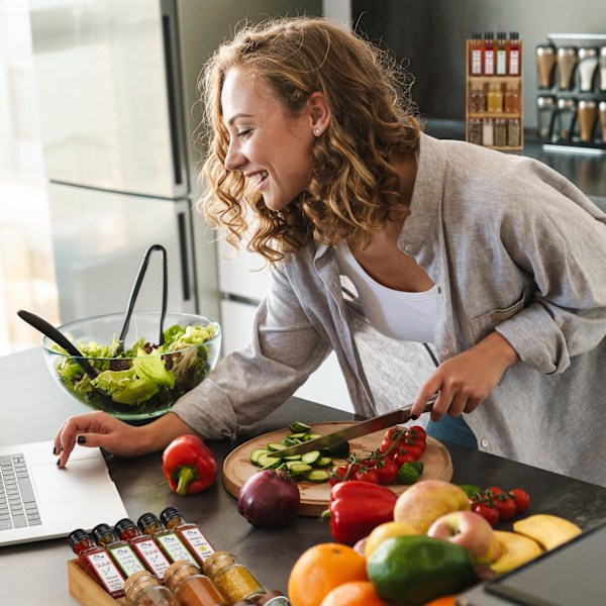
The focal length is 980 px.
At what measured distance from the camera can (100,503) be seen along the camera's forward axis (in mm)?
1305

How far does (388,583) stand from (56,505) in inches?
26.8

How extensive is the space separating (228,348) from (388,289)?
2132 mm

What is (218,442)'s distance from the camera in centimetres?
153

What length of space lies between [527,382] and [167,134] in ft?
6.99

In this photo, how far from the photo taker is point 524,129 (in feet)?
11.4

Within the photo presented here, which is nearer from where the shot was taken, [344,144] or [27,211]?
[344,144]

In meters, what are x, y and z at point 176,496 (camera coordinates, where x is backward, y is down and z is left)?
(-1.33, 0.26, 0.17)

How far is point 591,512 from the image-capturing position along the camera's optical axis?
121cm

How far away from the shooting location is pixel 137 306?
3.84 metres

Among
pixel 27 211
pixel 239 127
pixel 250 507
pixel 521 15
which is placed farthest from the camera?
pixel 27 211

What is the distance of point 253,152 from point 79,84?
2283 mm

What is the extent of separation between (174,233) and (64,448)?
2.21m

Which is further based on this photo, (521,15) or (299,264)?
(521,15)

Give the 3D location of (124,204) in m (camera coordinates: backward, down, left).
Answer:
(-3.68, -0.37, 0.67)

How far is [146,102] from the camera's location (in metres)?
3.46

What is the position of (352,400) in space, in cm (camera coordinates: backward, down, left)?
(-182, 18, -9)

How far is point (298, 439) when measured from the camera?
56.6 inches

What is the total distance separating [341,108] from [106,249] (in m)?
2.39

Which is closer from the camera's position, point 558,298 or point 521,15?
point 558,298

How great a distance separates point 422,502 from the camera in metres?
0.87

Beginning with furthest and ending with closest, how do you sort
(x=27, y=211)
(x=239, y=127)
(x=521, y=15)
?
(x=27, y=211), (x=521, y=15), (x=239, y=127)

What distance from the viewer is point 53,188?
12.5ft
